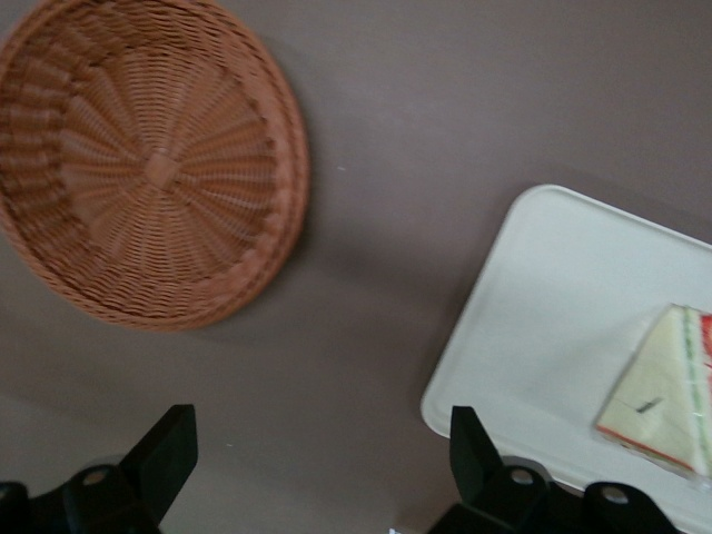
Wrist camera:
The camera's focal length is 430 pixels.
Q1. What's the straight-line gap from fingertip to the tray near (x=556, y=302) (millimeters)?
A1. 311

